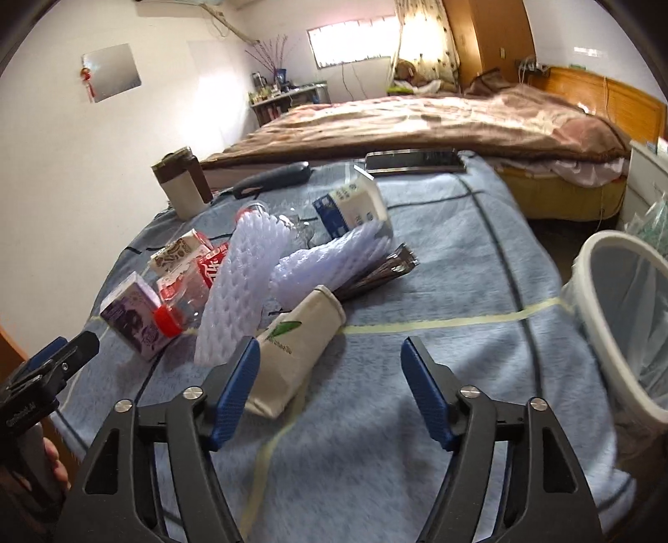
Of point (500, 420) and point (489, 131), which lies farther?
point (489, 131)

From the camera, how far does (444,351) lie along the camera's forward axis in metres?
0.15

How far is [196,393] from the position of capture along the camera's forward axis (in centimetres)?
7.2

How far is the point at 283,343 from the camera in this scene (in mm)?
136

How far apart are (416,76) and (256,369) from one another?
2757 mm

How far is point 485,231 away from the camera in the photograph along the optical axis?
211 mm

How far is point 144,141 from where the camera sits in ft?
3.56

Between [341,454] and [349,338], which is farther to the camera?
[349,338]

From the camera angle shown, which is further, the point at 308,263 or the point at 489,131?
the point at 489,131

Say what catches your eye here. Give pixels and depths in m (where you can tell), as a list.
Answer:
- white-and-blue carton (355, 205): 0.231 m
- phone (413, 161): 0.360 m
- clear liner (626, 318)
- beige paper pack (301, 334): 0.141 m
- dark wrapper (384, 267): 0.194 m

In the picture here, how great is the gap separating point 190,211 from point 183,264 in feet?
0.76

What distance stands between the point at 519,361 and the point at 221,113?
2.37 meters

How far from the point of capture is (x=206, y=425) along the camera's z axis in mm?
63

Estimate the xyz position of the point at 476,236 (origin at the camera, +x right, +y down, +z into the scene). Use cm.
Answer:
(14.0, -3.9, 21.1)

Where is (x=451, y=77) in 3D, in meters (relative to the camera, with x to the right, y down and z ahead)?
(1.233, -1.986, 1.758)

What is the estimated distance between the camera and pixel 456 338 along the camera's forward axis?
151 mm

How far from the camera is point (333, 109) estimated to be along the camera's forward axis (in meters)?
1.48

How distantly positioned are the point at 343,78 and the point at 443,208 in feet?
9.06
